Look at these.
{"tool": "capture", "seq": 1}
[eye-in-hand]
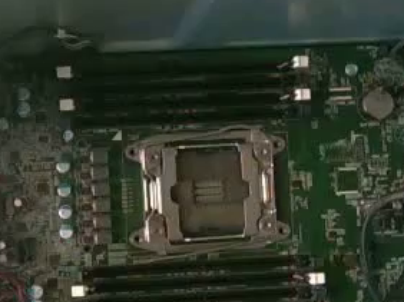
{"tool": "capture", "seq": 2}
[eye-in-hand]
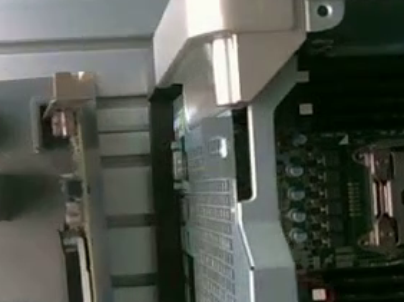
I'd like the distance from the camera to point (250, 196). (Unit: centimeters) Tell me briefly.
Somewhere near 23.1 centimetres.
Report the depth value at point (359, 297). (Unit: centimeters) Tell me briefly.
Roughly 37.8 centimetres.
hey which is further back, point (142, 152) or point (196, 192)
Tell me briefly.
Point (142, 152), by depth.
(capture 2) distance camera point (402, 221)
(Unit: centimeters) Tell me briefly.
38.1 centimetres or so.
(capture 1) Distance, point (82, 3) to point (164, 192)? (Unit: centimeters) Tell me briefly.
Approximately 13.6 centimetres.
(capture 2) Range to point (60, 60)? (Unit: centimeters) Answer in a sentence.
It's about 37.1 centimetres away.
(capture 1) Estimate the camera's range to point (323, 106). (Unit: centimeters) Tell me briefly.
Roughly 38.9 centimetres.
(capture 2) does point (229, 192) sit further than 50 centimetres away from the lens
no
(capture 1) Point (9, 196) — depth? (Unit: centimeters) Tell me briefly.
Maybe 34.3 centimetres.
